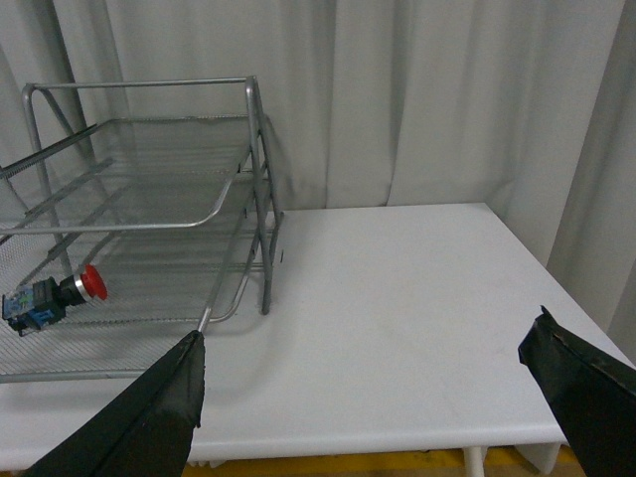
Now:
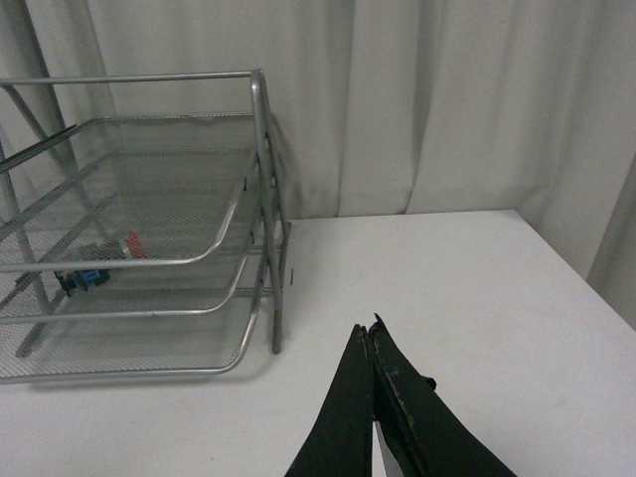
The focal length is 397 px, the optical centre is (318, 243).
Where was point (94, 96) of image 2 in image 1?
[112, 99]
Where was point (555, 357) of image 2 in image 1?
[501, 318]
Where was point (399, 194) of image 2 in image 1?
[380, 187]
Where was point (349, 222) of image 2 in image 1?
[335, 212]
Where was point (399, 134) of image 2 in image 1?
[378, 133]
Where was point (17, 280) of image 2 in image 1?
[49, 251]
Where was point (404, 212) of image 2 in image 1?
[386, 204]
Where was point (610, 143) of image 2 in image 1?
[560, 141]
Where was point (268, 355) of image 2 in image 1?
[258, 315]
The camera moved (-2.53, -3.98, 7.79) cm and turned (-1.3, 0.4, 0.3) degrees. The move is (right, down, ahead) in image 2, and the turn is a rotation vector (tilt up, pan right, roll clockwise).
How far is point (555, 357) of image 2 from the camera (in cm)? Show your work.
In image 1: (501, 318)
Lens distortion: small
With the camera's turn undone = (501, 318) rotated by (1.3, -0.4, -0.3) degrees = (497, 308)
Shift in x = 497 - 555 = -58 px
Pixels from centre = 497 - 318 = 179 px
Depth = (focal length * move right - pixels from centre * move ahead) / shift = (397 * (-2.53) - 179 * 7.79) / (-58) = (-1004.41 - 1394.41) / (-58) = -2398.82 / (-58) = 41.4 cm
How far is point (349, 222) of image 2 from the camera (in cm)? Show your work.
In image 1: (335, 212)
Lens distortion: small
With the camera's turn undone = (335, 212) rotated by (1.3, -0.4, -0.3) degrees = (332, 203)
Shift in y = 203 - 222 = -19 px
Pixels from centre = 203 - 243 = -40 px
Depth = (focal length * move down - pixels from centre * move ahead) / shift = (397 * (-3.98) - (-40) * 7.79) / (-19) = (-1580.06 - (-311.6)) / (-19) = -1268.46 / (-19) = 66.8 cm
